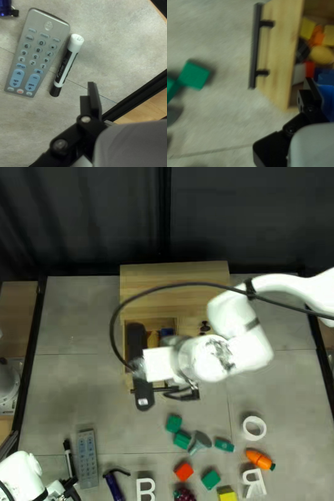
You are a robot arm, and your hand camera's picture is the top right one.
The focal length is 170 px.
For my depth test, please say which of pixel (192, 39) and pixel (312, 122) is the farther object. pixel (192, 39)
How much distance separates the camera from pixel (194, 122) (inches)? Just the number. 13
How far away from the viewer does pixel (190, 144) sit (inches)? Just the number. 14
